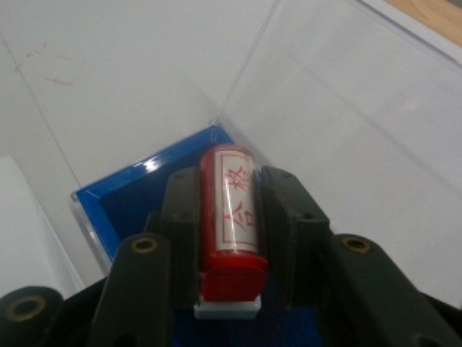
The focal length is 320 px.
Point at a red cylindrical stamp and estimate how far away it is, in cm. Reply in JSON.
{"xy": [233, 263], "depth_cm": 8.1}
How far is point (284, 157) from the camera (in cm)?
18.9
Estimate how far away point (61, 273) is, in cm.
14.7
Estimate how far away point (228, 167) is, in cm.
9.7
